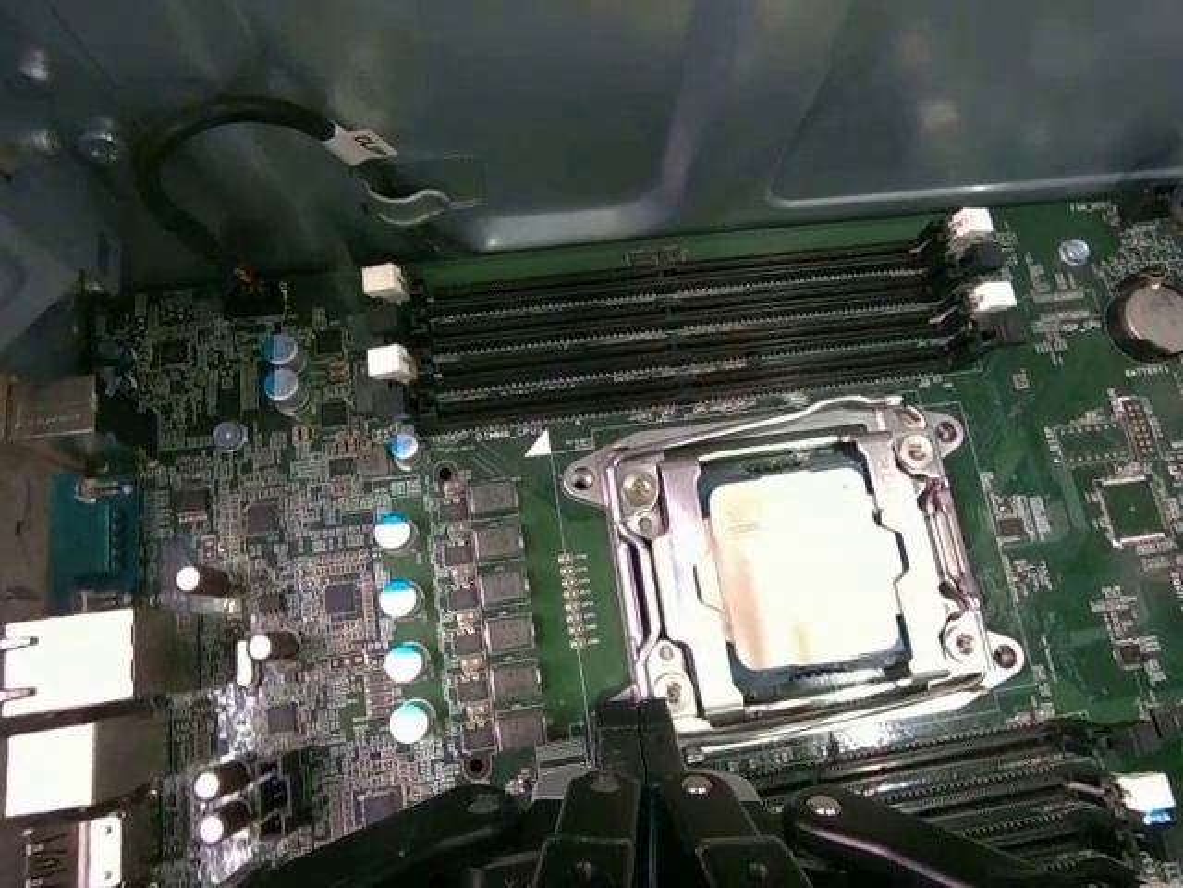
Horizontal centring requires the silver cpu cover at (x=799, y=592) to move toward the left.
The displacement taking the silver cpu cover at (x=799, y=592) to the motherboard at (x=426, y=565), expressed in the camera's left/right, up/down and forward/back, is 8.5 centimetres to the left, 0.6 centimetres up and 0.3 centimetres forward.
